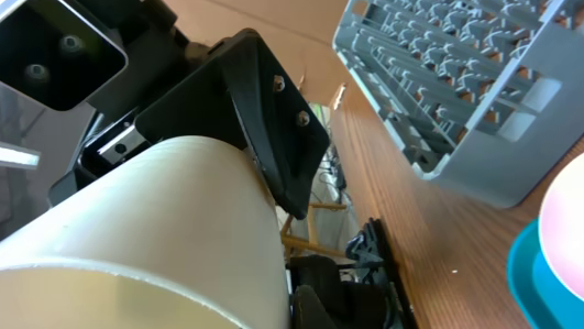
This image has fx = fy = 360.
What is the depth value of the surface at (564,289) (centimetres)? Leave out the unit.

30.1

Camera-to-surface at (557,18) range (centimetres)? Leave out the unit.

27.2

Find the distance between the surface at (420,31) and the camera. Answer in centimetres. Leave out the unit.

55.5

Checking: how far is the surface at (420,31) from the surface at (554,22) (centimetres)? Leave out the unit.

30.1

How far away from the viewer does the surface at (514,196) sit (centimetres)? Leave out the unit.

35.9

